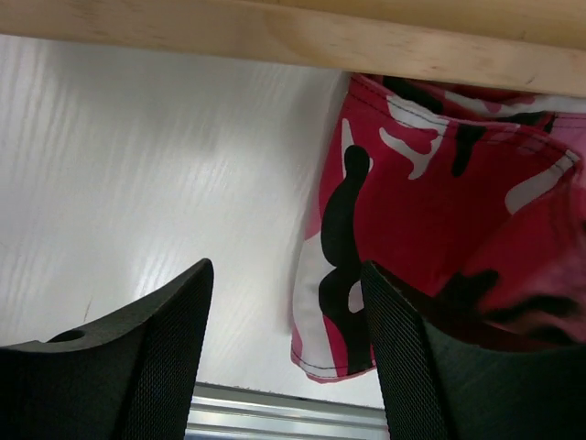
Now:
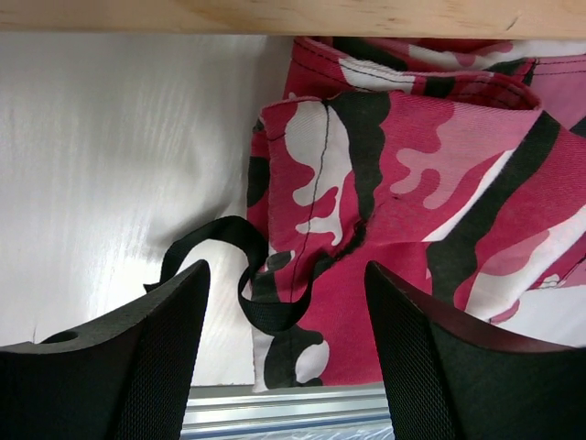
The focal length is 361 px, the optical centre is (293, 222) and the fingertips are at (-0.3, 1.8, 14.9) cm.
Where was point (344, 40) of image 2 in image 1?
[392, 82]
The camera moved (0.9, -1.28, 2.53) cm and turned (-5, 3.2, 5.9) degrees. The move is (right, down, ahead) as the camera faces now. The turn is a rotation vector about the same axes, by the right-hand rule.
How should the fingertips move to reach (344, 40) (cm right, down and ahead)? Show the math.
In image 1: (392, 82)
Lens distortion: small
Without the rotation = (392, 82) rotated by (5, -3.2, -5.9) degrees = (357, 38)
Disparity in x = 357 - 344 = 13 px
Pixels from centre = 357 - 293 = 64 px
Depth = (focal length × move right - pixels from centre × move ahead) / disparity = (361 × 0.9 - 64 × 2.53) / 13 = (324.9 - 161.92) / 13 = 162.98 / 13 = 12.5 cm
Right of the camera = (x - centre x) × depth / focal length = (344 - 293) × 12.5 / 361 = 1.8 cm
Down from the camera = (y - centre y) × depth / focal length = (40 - 222) × 12.5 / 361 = -6.3 cm
Offset = (right, down, depth) - fingertips = (1.8, -6.3, 12.5) - (-0.3, 1.8, 14.9) = (2.1, -8.1, -2.4) cm
Between the fingers? no
